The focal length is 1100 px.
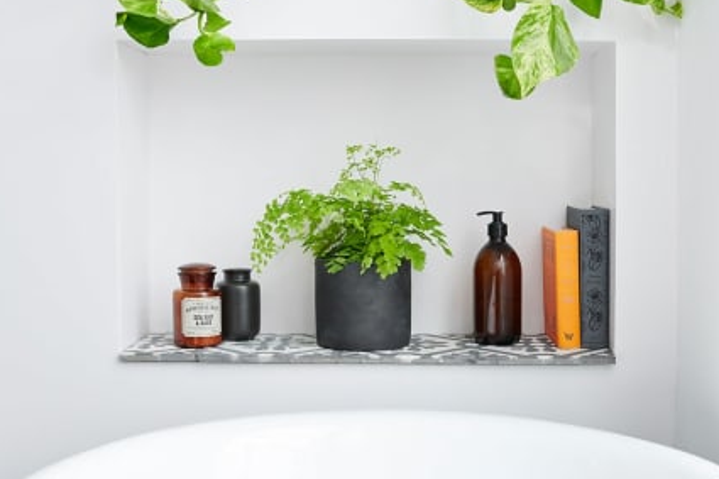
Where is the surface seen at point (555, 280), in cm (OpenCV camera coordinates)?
(32, 7, 179)

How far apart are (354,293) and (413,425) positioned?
31 centimetres

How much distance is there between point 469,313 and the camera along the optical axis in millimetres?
1960

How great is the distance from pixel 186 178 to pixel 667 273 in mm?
841

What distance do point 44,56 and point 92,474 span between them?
722 millimetres

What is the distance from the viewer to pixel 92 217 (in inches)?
69.1

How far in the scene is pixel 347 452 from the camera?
149cm

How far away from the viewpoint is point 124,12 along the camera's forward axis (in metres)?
1.55

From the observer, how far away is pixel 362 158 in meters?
1.95

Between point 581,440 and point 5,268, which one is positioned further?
point 5,268

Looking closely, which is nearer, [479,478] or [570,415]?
[479,478]

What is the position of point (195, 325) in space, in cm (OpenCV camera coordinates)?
(-26, 14, 178)

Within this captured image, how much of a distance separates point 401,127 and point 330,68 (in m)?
0.16

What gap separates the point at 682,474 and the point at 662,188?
1.90 ft

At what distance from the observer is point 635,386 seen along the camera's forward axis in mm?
1741

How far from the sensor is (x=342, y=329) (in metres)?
1.76

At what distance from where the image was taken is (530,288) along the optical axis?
6.39 feet

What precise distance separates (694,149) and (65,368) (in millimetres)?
1033

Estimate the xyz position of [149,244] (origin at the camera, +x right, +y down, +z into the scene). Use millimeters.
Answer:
(-374, 9, 1965)

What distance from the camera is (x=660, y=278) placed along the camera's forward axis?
5.68ft

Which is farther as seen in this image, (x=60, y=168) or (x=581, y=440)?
(x=60, y=168)
